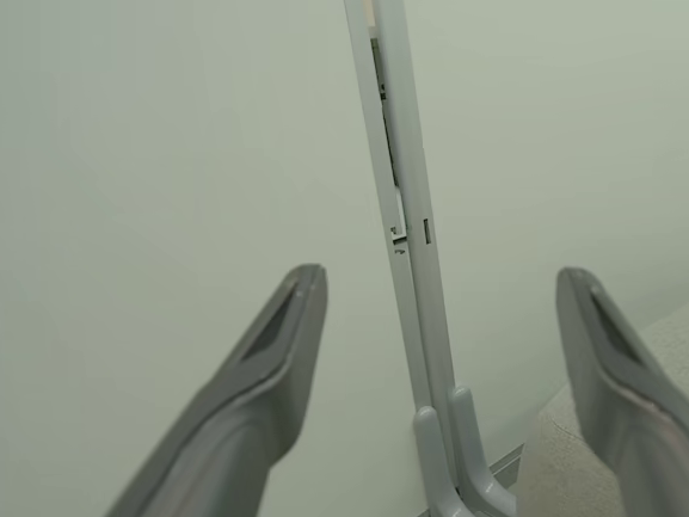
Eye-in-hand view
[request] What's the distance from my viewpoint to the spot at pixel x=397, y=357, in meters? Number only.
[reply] 0.760
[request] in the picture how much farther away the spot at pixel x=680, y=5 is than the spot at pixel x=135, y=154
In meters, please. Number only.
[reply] 0.433
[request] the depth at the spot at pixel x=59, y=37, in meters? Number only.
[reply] 0.524
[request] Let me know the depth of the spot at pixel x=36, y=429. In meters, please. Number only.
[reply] 0.548
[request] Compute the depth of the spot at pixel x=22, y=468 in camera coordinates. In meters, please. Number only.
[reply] 0.544
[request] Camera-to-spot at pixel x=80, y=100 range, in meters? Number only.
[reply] 0.539
